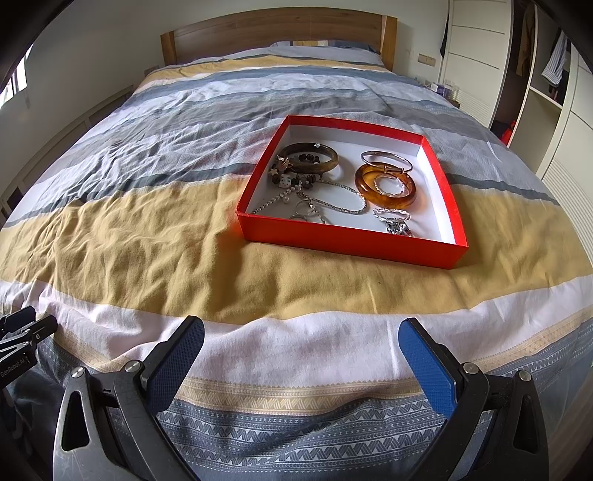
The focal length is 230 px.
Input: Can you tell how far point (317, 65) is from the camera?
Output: The depth is 0.945 m.
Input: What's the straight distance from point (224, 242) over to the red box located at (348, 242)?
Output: ~0.105 m
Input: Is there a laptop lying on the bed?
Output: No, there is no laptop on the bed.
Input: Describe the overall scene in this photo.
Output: A bed with a wooden headboard is covered in striped bedding, and an open red box with a white interior holding bracelets and other jewellery rests on it. White wardrobes stand on the right, one of them open with clothes inside. Two dark gripper fingers with blue pads reach in from the bottom of the view.
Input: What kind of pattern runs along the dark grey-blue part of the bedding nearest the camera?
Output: It has rows of light zigzag and geometric markings on a dark background.
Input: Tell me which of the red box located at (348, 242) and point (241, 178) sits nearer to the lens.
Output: Pretty sure it's the red box located at (348, 242).
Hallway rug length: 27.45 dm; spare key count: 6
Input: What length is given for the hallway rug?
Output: 27.45 dm
